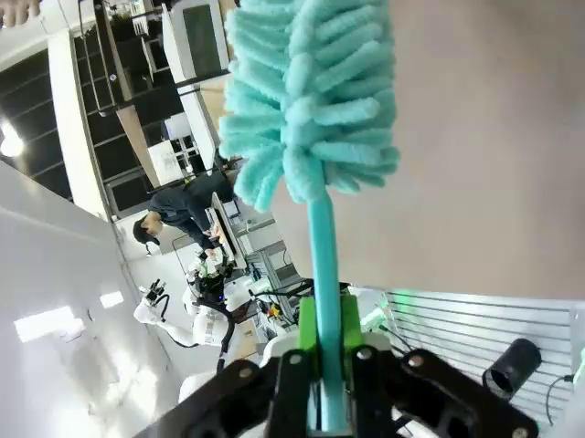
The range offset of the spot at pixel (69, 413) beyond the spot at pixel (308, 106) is 1.75 metres.
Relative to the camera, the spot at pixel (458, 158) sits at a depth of 0.35 metres.
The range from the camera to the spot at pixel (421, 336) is 0.81 metres.
